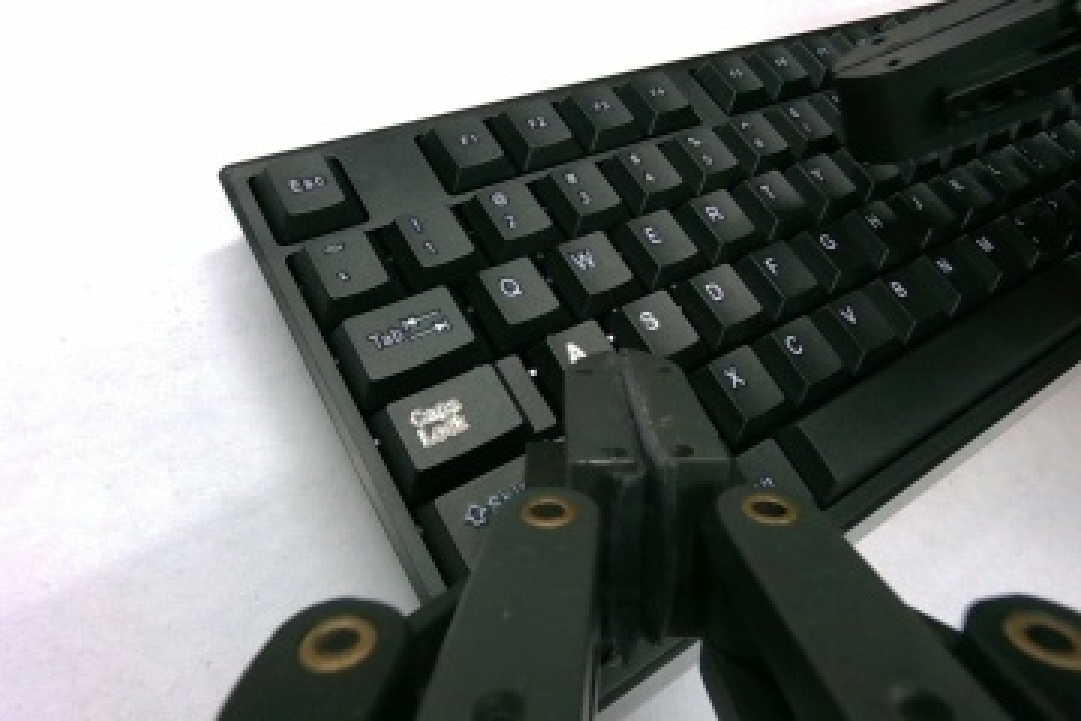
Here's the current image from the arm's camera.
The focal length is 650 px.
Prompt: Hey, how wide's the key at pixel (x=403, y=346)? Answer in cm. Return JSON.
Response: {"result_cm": 1.6}

